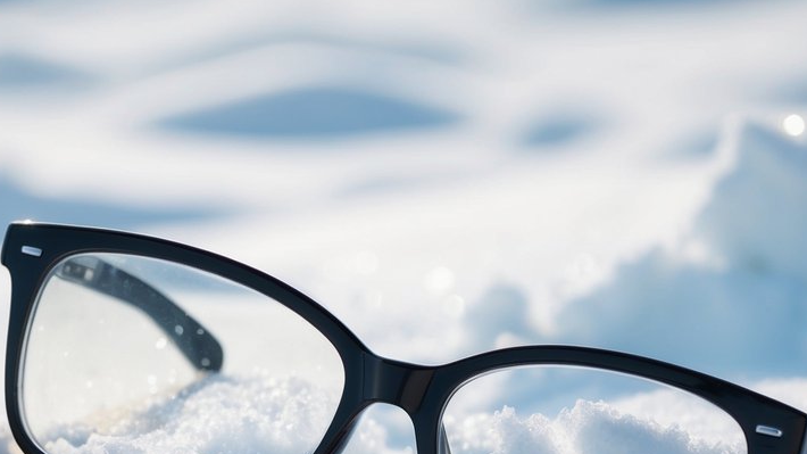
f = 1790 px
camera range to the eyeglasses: 12.4in
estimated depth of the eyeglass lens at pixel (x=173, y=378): 13.3in
